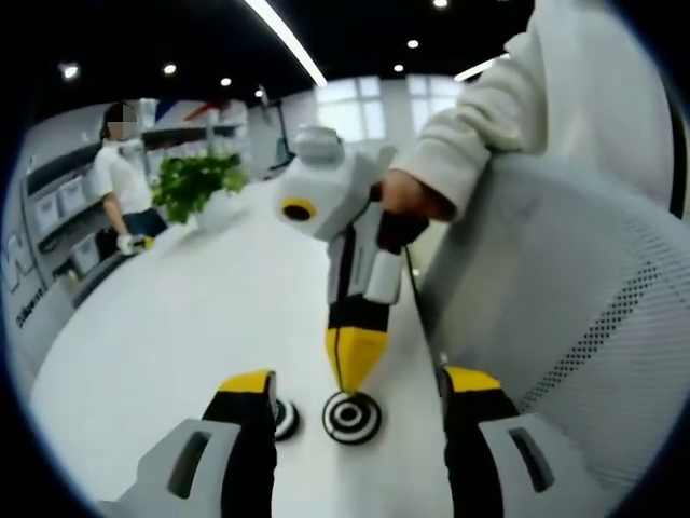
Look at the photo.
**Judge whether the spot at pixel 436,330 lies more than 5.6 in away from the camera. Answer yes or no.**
yes

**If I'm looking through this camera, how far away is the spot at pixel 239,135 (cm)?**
351.1 cm

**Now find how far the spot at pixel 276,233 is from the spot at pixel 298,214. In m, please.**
0.406 m

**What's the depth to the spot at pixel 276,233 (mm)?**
547 mm

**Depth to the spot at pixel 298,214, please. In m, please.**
0.171 m

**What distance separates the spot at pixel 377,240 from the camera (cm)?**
15.1 cm

